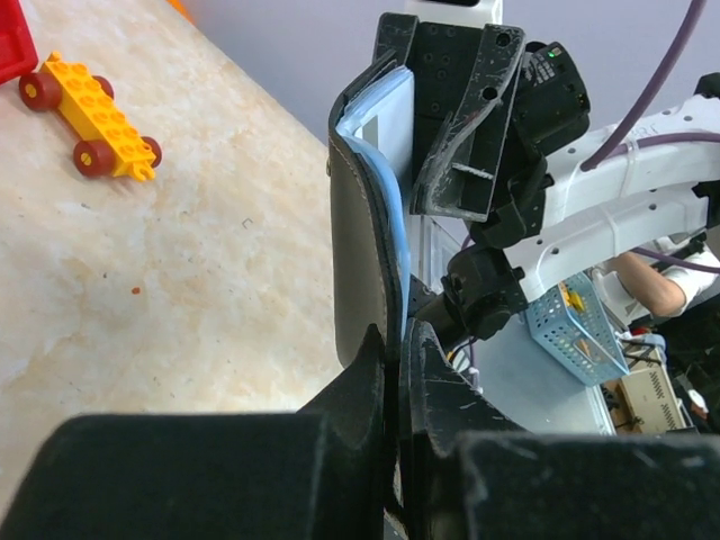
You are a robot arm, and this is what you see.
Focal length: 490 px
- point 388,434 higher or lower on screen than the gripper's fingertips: lower
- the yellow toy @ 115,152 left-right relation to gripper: left
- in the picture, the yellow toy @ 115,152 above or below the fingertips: above
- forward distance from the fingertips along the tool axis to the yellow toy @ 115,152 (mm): 223
